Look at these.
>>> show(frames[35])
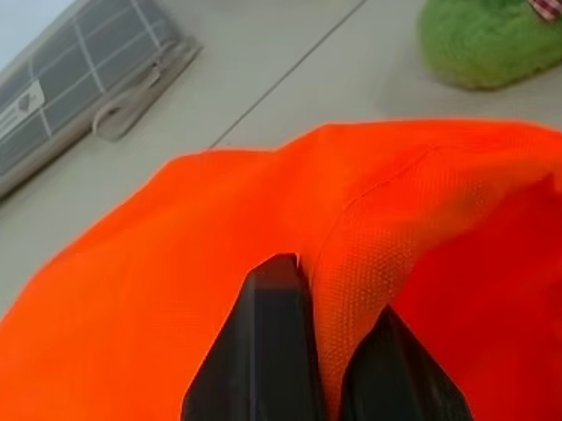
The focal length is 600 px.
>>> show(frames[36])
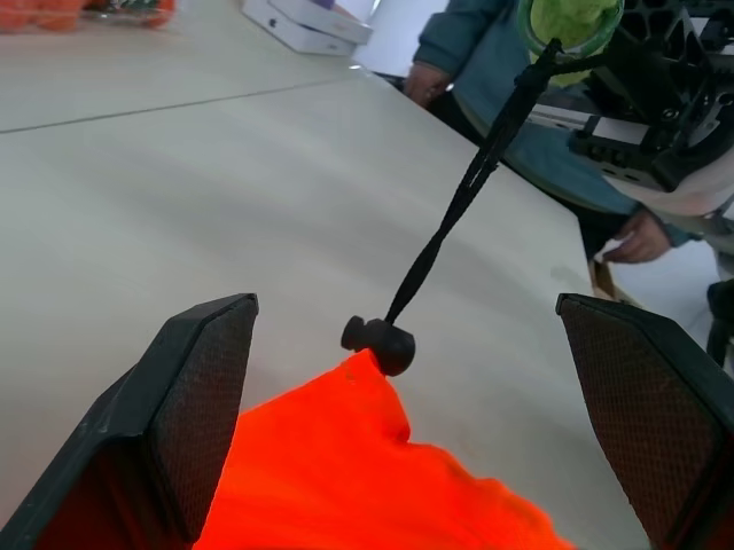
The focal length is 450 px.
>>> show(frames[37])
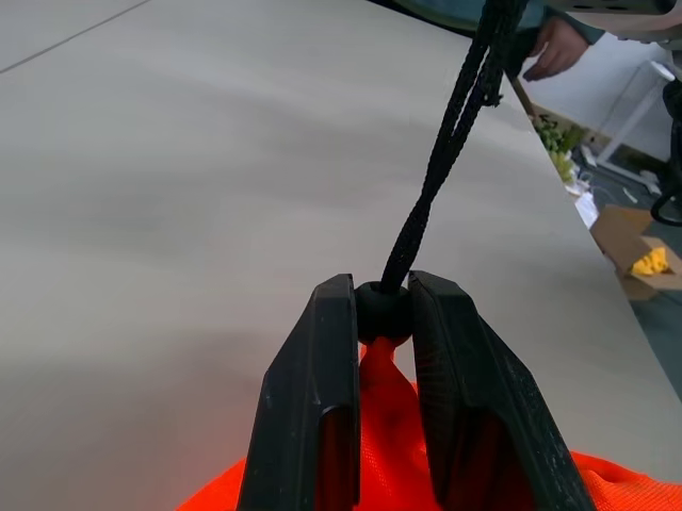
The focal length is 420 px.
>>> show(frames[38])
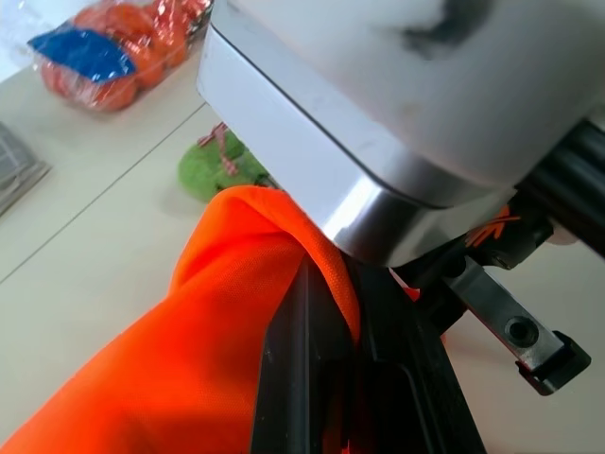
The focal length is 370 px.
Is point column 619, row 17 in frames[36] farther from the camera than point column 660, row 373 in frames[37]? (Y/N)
N
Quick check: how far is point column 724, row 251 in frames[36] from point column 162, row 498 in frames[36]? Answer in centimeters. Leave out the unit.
29.9
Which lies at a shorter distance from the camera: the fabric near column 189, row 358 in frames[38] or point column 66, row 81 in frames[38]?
fabric near column 189, row 358 in frames[38]
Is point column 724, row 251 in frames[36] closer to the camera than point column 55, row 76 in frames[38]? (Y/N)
Y
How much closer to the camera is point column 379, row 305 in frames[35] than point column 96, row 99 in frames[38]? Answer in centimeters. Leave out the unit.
26.9
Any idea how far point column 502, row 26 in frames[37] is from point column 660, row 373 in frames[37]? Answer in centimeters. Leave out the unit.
22.3
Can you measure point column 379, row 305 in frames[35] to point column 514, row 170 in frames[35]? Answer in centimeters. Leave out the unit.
2.7
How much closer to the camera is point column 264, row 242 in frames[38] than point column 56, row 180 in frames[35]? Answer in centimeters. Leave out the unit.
23.0
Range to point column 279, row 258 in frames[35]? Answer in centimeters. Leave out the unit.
8.2
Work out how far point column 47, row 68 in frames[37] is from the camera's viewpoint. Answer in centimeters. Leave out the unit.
24.2
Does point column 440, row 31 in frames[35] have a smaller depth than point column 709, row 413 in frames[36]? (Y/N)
N
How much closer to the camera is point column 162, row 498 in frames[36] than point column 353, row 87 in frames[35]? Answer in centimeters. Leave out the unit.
16.8
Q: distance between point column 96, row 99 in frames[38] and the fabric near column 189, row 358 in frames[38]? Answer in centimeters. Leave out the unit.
32.7
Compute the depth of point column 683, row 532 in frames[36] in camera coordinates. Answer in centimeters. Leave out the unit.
6.2
